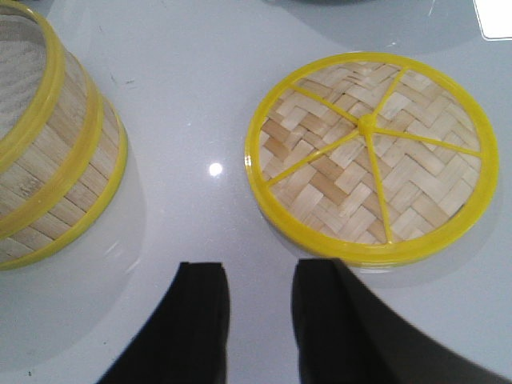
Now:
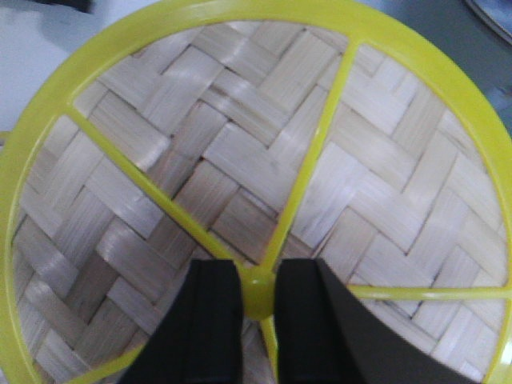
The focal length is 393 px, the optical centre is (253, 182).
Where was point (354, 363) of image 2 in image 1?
on the gripper
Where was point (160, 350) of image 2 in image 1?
on the gripper
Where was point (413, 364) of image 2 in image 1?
on the gripper
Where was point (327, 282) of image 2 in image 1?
on the gripper
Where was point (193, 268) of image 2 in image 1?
on the gripper
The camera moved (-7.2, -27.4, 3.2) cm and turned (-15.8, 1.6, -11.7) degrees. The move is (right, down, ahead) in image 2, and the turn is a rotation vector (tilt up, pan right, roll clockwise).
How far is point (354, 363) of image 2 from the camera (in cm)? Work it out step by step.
In image 1: it moves with the camera, so can't triangulate
Depth by eye: about 7.1 cm
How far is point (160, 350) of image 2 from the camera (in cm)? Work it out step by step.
In image 1: it moves with the camera, so can't triangulate
Depth by eye: about 7.8 cm
